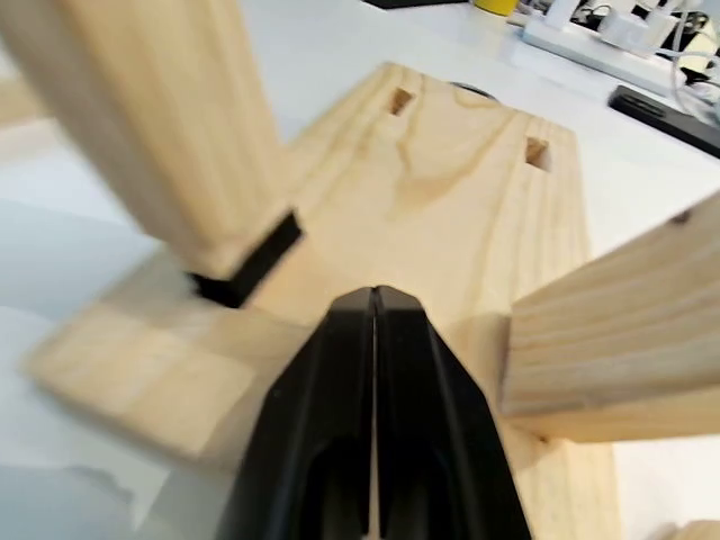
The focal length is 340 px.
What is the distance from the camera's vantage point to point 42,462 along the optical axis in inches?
3.42

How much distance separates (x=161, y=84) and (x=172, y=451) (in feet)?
0.266

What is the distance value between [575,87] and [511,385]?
0.431 meters

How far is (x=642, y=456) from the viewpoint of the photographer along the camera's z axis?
117mm

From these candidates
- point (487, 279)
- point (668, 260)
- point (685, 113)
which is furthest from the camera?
point (685, 113)

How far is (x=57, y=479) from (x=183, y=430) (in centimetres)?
3.6

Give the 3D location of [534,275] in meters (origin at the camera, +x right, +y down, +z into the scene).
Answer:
(0.067, -0.004, 0.137)

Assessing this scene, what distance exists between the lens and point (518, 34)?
1.661 feet

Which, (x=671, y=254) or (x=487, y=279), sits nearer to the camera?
(x=671, y=254)

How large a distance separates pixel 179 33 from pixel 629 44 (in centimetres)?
59.0

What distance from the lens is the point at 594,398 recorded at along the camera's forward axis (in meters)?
0.079

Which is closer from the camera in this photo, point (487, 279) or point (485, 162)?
point (487, 279)

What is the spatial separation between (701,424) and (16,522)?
15.7 centimetres

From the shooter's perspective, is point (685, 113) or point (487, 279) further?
point (685, 113)

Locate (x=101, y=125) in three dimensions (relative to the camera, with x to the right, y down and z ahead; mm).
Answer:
(-51, -31, 66)

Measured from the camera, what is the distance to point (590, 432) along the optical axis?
0.089 metres

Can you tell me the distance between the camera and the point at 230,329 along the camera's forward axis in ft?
0.323

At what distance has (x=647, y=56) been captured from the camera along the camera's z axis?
1.474ft

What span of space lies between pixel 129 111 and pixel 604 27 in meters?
0.599

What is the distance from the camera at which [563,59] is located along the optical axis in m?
0.468

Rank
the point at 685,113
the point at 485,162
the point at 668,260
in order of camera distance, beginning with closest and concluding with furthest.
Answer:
the point at 668,260 < the point at 485,162 < the point at 685,113

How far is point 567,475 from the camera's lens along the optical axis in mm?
94

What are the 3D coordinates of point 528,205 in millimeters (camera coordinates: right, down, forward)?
(78, -39, 167)
